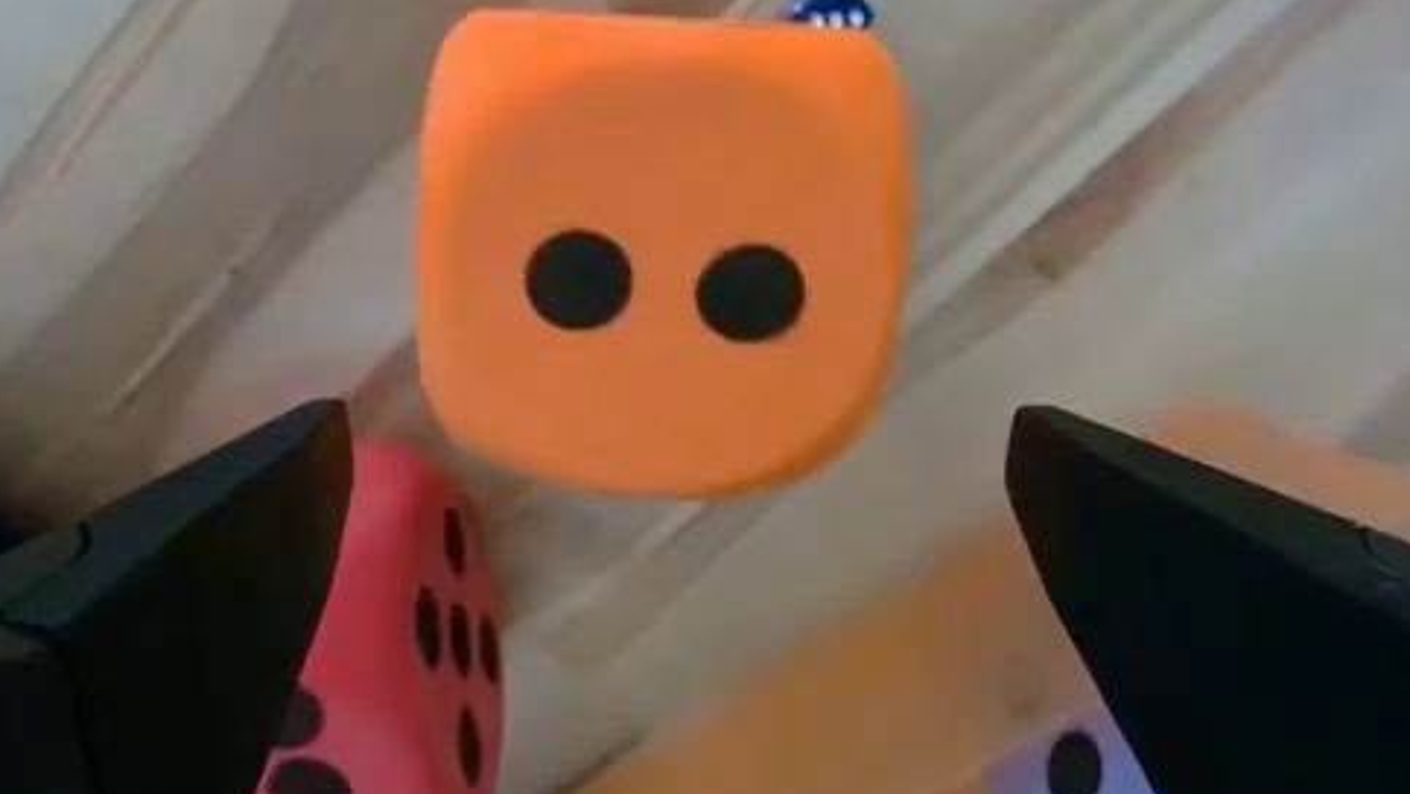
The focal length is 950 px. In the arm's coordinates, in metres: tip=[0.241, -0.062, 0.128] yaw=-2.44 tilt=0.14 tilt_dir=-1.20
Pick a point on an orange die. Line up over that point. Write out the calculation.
Orange die: at (667, 246)
Going straight down, the gripper lands at: (641, 348)
Error right in the picture ≈ 0.004 m
Error up in the picture ≈ 0.017 m
Picture right, in the arm's axes = (cos(yaw), sin(yaw)) = (cos(-2.44), sin(-2.44)) = (-0.764, -0.645)
Picture up, in the arm's axes = (-sin(yaw), cos(yaw)) = (0.645, -0.764)
Move = error right × picture right + error up × picture up = 0.004 × (-0.764, -0.645) + 0.017 × (0.645, -0.764) = (0.008, -0.016) m
New position = tip + move = (0.241, -0.062) + (0.008, -0.016) = (0.249, -0.078) m
Length of the move = √(0.008² + (-0.016)²) = 0.018 m
Already lined up (within 0.02 m)? 0.018 < 0.02, so yes
